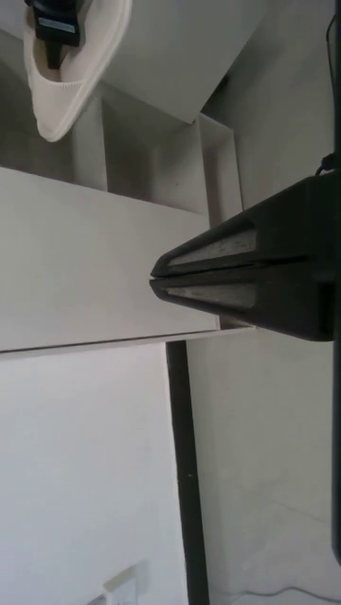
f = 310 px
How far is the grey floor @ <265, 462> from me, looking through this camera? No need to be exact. about 0.62 m
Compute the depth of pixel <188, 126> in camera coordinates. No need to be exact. about 0.61 m
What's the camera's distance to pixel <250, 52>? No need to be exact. about 0.65 m
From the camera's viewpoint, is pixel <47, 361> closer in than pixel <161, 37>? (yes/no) no
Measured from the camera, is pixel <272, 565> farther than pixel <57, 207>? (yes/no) yes
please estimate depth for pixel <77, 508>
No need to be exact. about 0.57 m
